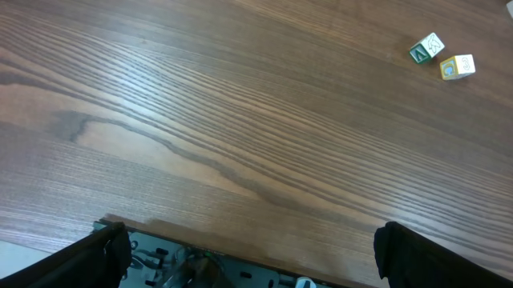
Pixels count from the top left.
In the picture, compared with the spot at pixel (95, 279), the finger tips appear higher.
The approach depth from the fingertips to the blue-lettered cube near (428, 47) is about 0.346 metres.
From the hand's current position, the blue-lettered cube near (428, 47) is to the right.
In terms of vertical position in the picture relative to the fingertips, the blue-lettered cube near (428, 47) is further up.
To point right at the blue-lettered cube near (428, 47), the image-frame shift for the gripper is up.
